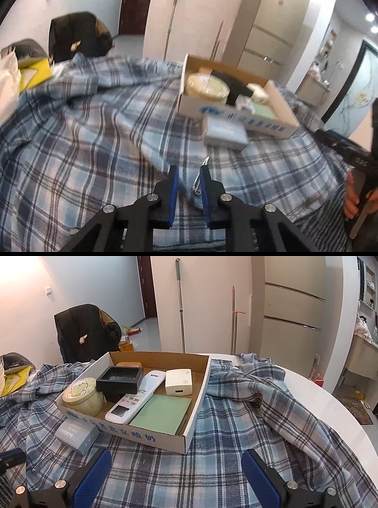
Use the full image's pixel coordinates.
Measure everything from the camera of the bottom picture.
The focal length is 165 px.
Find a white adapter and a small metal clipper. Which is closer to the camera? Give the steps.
White adapter: pixel (178, 383), depth ≈ 26.8 cm
Small metal clipper: pixel (42, 461), depth ≈ 18.8 cm
Comparison: 18.8 < 26.8
Closer: small metal clipper
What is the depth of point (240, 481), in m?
0.159
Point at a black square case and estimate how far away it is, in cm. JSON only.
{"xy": [120, 380], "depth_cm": 26.1}
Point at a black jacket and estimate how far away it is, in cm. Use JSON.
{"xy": [88, 332], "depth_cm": 122.4}
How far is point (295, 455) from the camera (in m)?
0.163
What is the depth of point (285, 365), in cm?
108.3
